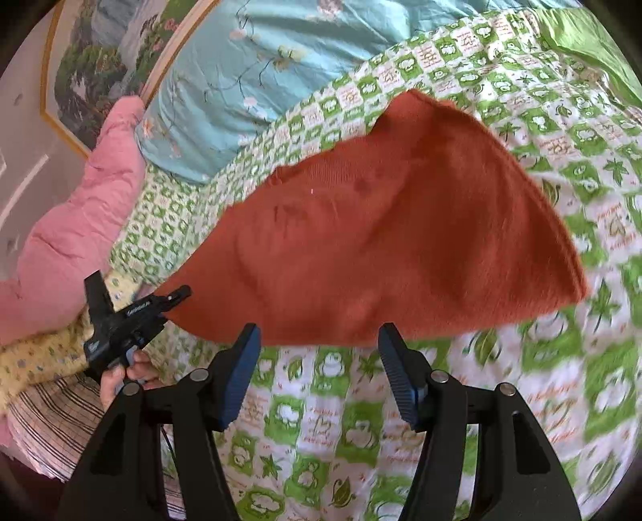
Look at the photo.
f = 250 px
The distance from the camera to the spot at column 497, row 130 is 6.7 inches.
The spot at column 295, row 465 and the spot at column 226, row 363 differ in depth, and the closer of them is the spot at column 226, row 363.
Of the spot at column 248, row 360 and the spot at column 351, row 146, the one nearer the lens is the spot at column 248, row 360.
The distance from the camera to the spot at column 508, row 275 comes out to 4.3 inches.
